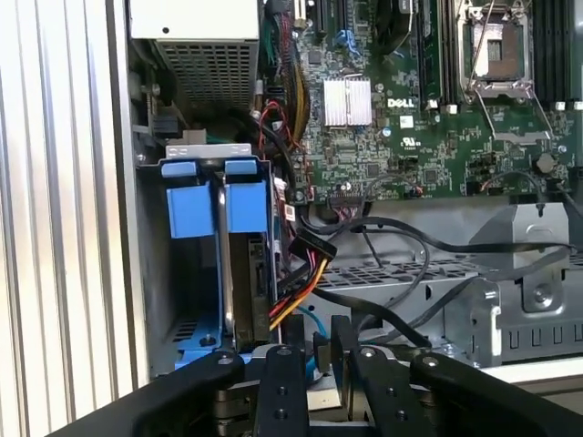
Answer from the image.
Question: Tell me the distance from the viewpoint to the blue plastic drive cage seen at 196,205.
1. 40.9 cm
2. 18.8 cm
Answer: 2

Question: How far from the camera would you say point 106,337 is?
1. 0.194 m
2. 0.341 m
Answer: 2

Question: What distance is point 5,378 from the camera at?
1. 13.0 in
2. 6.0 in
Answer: 1

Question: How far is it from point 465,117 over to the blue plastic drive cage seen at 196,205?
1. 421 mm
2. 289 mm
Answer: 2

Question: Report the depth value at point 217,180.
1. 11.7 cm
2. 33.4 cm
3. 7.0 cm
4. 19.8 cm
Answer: 4

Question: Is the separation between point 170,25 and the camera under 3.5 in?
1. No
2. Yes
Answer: 1

